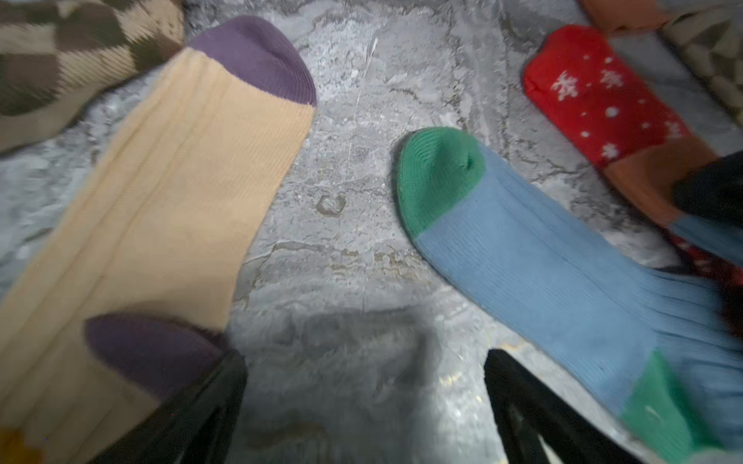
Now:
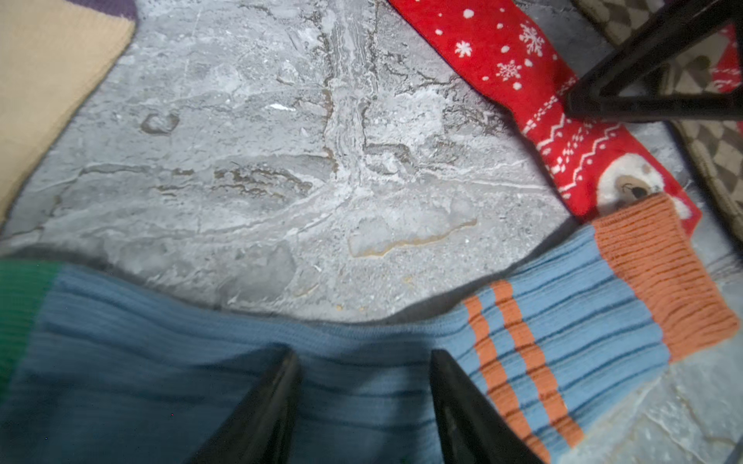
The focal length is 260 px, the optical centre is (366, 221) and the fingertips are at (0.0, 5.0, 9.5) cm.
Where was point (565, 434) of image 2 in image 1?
out of view
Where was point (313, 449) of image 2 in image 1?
out of view
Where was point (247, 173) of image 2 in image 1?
[401, 257]
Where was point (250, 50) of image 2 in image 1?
[400, 134]
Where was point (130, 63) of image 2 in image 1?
[307, 146]
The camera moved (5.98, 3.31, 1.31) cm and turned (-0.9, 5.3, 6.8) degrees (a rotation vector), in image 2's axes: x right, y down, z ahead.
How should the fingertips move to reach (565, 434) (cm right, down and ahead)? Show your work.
In image 1: out of view, so can't triangulate
Depth by eye ≈ 10.9 cm
Right of the camera ≈ 8.4 cm
Down from the camera ≈ 8.4 cm
Offset = (right, down, depth) - fingertips = (8.4, 8.4, 10.9) - (0.0, 5.0, 9.5) = (8.4, 3.4, 1.4) cm
Between the fingers? no
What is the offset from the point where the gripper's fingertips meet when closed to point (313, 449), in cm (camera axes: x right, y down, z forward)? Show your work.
In image 1: out of view, so can't triangulate
Depth by eye ≈ 9.1 cm
Right of the camera ≈ -1.9 cm
Down from the camera ≈ 7.5 cm
Offset = (right, down, depth) - fingertips = (-1.9, 7.5, 9.1) - (0.0, 5.0, 9.5) = (-1.9, 2.5, -0.4) cm
Between the fingers? no
